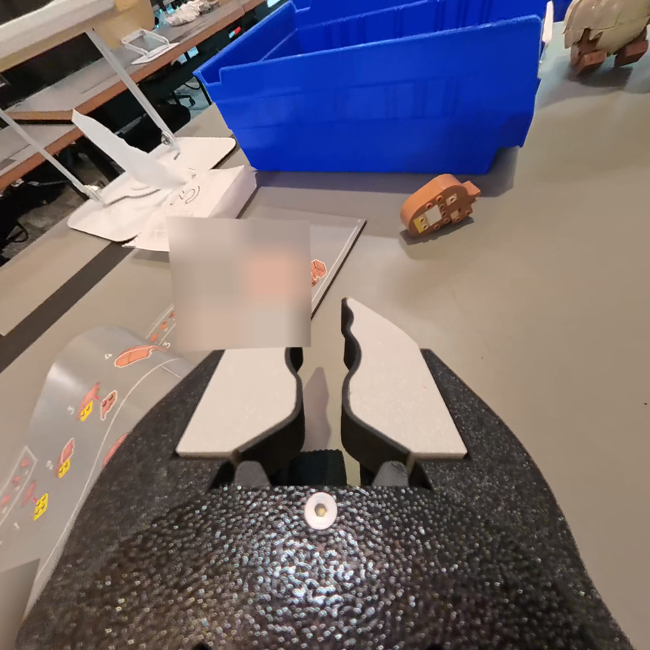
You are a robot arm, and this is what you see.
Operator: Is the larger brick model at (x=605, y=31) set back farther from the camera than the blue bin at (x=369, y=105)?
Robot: Yes
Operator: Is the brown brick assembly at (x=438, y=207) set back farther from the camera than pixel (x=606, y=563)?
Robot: Yes
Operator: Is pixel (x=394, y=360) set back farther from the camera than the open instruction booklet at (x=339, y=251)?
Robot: No
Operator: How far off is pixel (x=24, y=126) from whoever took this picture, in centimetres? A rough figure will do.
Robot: 137 centimetres
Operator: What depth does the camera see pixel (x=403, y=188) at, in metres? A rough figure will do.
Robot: 0.26 metres
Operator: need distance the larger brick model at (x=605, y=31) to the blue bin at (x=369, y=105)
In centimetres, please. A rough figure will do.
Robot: 26 centimetres
